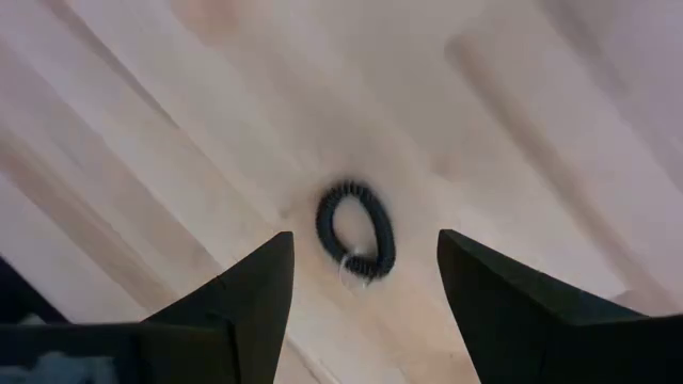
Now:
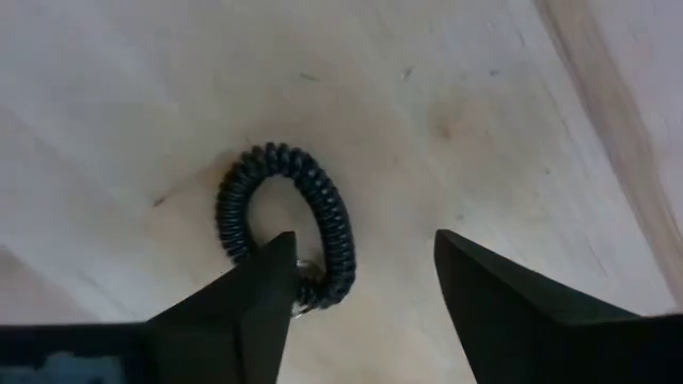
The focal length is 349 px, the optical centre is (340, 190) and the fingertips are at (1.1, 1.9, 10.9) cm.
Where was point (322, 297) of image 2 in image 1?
[376, 270]
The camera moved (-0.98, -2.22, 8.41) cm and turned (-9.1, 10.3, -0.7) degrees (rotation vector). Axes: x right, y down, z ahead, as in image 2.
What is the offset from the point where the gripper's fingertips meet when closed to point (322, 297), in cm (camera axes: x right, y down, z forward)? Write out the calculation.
Same point in image 1: (376, 270)
Lens distortion: small
Corrected for the turn = (376, 270) rotated by (9.1, -10.3, 0.7) degrees = (312, 213)
Shift in y = 213 - 297 = -84 px
Pixels from centre = 213 - 190 = 23 px
Depth = (focal length · move down - pixels from centre · move ahead) / shift = (349 · (-2.22) - 23 · 8.41) / (-84) = (-774.78 - 193.43) / (-84) = -968.21 / (-84) = 11.5 cm
Right of the camera = (x - centre x) · depth / focal length = (322 - 340) · 11.5 / 349 = -0.6 cm
Down from the camera = (y - centre y) · depth / focal length = (297 - 190) · 11.5 / 349 = 3.5 cm
From the fingertips = (right, down, depth) - fingertips = (-0.6, 3.5, 11.5) - (1.1, 1.9, 10.9) = (-1.7, 1.6, 0.6) cm
Would the fingertips close on that exact spot? maybe
